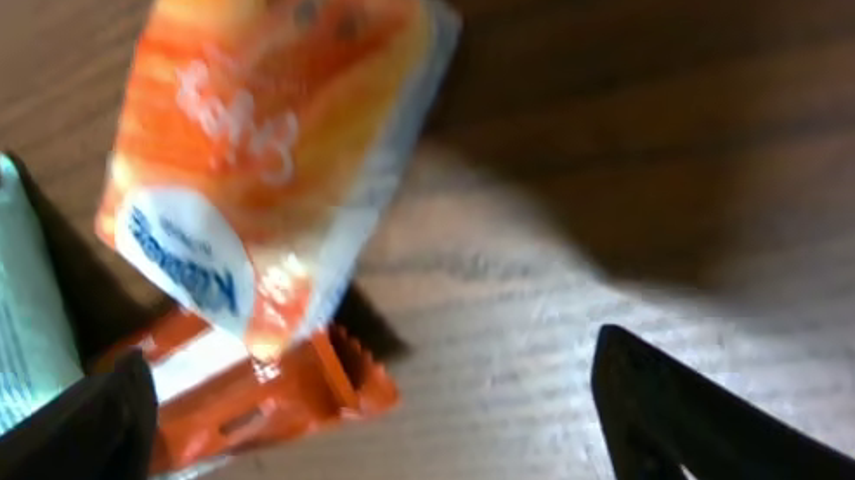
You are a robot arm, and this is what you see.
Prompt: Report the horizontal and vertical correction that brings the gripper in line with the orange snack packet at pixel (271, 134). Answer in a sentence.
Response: Depth aside, aligning with the orange snack packet at pixel (271, 134) needs a move of 15 mm left and 38 mm up.

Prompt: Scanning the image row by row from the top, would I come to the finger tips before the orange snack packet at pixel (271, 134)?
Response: No.

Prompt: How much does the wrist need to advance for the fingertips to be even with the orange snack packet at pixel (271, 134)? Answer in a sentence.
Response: Along the gripper's pointing direction, the orange snack packet at pixel (271, 134) lies ahead of the fingertips by 21 mm.

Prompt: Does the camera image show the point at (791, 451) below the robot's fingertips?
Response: Yes.

